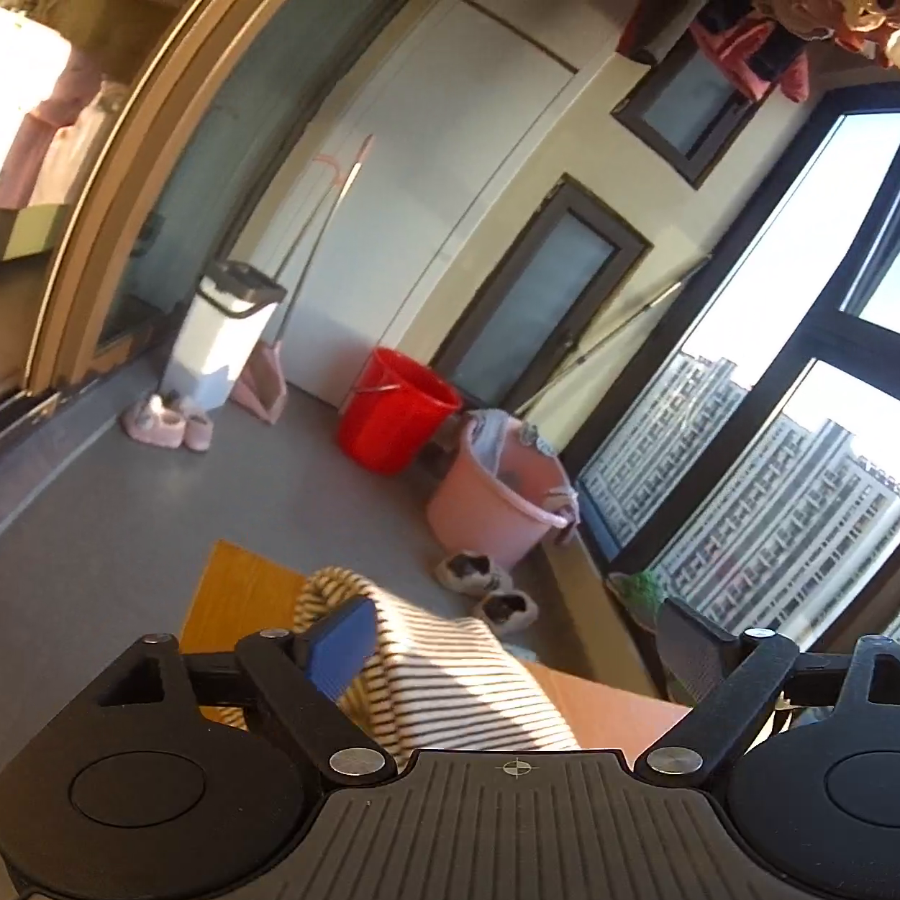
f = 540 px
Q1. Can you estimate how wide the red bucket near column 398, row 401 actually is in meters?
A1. 0.30

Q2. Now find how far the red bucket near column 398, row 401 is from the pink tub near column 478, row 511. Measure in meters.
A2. 0.41

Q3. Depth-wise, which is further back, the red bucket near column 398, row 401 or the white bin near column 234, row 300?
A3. red bucket

